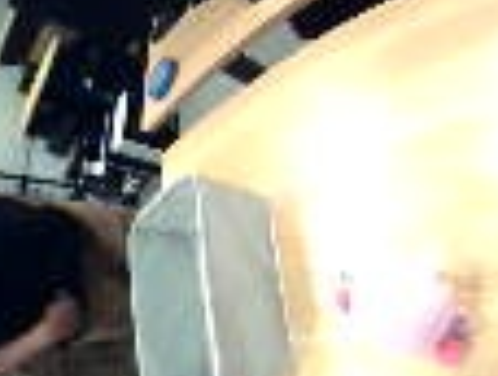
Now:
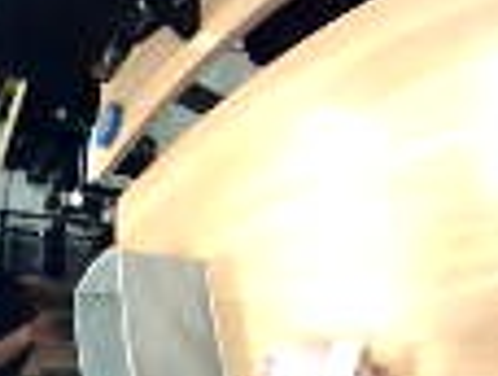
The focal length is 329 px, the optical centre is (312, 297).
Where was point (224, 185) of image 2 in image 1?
[288, 133]
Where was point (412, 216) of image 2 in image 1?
[473, 157]
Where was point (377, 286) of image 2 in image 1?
[441, 215]
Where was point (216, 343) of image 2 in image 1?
[277, 273]
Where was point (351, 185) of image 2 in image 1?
[417, 131]
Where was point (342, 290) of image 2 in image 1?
[408, 220]
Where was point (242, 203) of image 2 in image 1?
[307, 147]
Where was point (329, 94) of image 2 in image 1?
[396, 55]
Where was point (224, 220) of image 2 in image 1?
[288, 163]
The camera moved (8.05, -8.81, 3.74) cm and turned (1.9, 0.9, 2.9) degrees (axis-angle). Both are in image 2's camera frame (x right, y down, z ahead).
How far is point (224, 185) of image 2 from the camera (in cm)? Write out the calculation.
In image 1: (288, 133)
Lens distortion: too large to triangulate
Depth ≈ 52.7 cm
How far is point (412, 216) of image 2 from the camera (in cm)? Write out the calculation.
In image 1: (473, 157)
Lens distortion: too large to triangulate
Depth ≈ 34.6 cm
